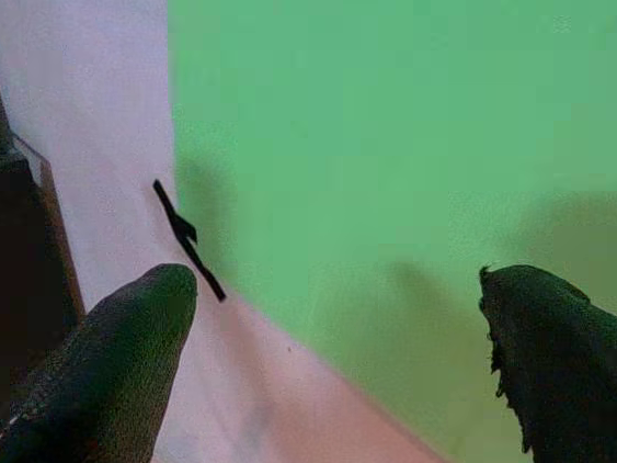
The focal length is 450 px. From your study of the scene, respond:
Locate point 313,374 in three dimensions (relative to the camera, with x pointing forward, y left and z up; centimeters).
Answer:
(31.1, -0.4, -10.1)

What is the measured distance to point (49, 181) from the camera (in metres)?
0.59

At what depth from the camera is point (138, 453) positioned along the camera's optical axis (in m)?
0.07

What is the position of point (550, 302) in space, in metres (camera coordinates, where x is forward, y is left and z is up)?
(0.079, -0.043, -0.013)

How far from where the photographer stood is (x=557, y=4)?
0.438ft

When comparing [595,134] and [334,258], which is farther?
[334,258]

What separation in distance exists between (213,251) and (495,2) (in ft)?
0.86

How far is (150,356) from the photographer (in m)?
0.07

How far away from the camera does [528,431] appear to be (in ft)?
0.27

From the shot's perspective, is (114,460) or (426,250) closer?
(114,460)

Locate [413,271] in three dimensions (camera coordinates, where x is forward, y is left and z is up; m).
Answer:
(0.204, -0.048, -0.018)

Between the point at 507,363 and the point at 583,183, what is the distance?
0.263ft

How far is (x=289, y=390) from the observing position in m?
0.35

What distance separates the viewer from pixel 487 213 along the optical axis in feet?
0.55

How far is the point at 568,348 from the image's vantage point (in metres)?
0.07

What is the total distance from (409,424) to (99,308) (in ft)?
0.69

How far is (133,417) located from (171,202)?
0.33 m

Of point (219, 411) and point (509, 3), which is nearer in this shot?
point (509, 3)

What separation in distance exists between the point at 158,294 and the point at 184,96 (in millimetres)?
258

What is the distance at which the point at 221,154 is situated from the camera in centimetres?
30.0

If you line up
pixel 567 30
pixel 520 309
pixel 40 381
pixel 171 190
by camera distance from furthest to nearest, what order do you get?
pixel 171 190, pixel 567 30, pixel 520 309, pixel 40 381

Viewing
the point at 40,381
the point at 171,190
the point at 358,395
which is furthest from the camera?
the point at 171,190

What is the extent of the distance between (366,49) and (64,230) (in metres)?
0.59
